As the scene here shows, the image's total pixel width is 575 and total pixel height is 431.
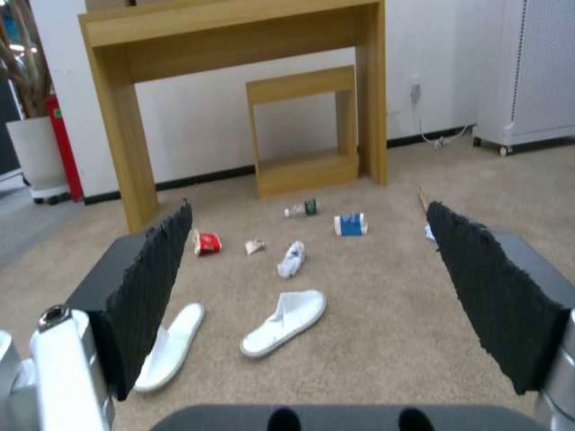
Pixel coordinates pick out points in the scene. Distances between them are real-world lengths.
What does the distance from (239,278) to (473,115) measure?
80.44 inches

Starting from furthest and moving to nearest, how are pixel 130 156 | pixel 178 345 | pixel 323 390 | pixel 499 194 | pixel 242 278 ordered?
pixel 130 156, pixel 499 194, pixel 242 278, pixel 178 345, pixel 323 390

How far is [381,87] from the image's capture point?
1.39m

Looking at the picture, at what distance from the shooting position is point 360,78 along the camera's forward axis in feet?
5.39

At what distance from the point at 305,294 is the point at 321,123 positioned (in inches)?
54.75

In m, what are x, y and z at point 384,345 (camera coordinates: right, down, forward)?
(0.231, 0.233, 0.682)

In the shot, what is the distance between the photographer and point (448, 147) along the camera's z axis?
6.365 feet

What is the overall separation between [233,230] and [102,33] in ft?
2.82

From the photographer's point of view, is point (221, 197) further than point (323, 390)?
Yes

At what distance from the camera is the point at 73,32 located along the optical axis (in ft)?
5.73

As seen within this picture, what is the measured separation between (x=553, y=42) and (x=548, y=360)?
2048 mm

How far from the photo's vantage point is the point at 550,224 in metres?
1.00

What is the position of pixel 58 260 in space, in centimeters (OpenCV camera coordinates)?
(-105.9, 15.7, 131.3)

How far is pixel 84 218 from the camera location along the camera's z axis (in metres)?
1.78

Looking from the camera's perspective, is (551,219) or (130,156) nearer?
(551,219)

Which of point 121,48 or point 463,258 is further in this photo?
point 121,48

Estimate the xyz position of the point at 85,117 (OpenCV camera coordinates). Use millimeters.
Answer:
(-1325, -482, 1863)

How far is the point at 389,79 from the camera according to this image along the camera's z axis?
6.621 feet

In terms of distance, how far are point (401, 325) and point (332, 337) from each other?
0.572 ft

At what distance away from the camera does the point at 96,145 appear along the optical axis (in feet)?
6.26

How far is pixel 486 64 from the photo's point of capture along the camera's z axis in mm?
1686

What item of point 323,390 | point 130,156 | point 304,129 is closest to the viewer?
point 323,390

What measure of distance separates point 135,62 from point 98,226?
72.0 cm
